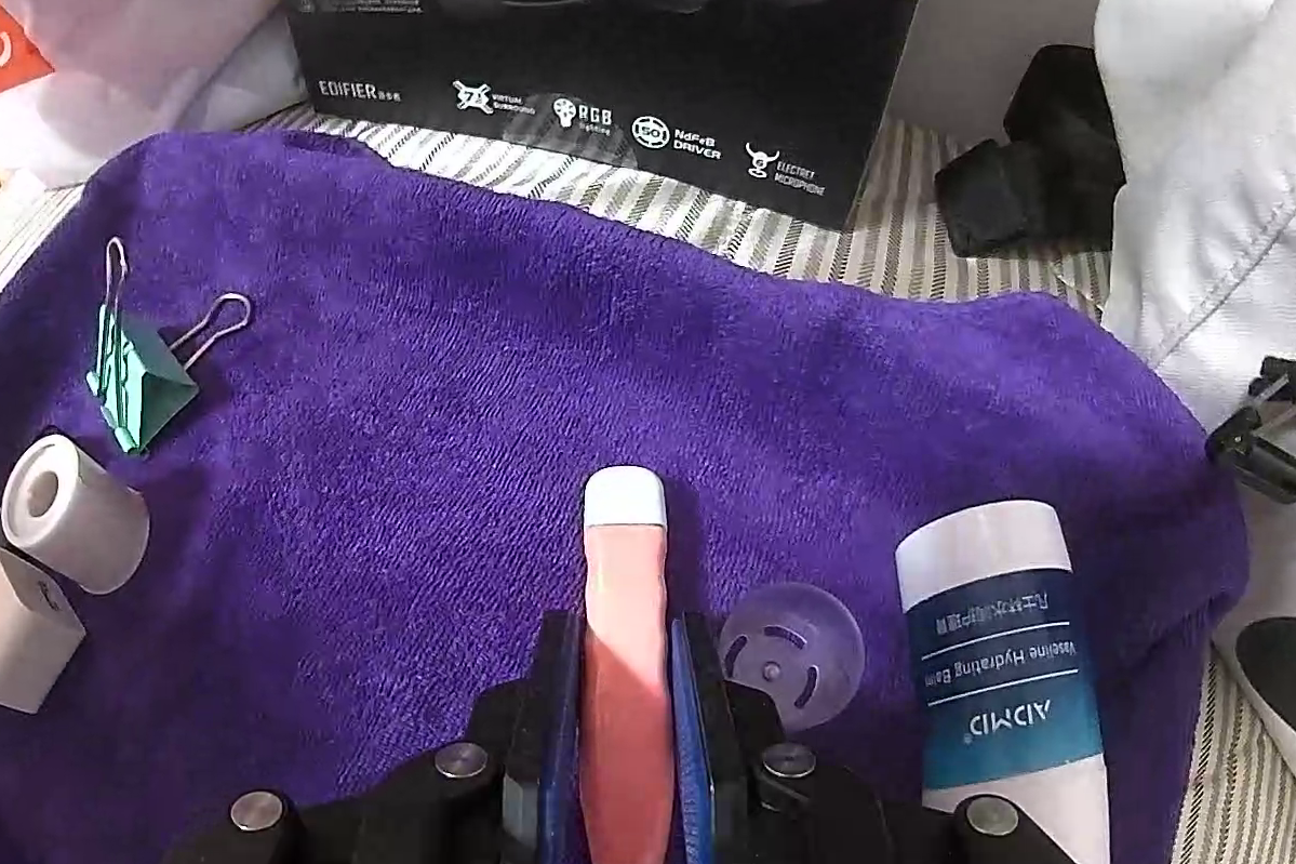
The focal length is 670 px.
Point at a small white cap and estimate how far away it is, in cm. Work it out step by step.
Location: (625, 491)
Opposite edges: (584, 497), (663, 496)
Size in pixels = √((663 − 584)² + (497 − 496)²) = 79 px
True size ≈ 1.6 cm
Depth = focal length × true size ÷ size in pixels = 670 × 1.6 ÷ 79 = 13.6 cm
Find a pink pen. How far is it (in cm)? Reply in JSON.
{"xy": [625, 701], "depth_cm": 11.2}
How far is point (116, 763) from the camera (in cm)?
10.9
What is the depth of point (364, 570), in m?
0.13
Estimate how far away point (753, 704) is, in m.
0.10
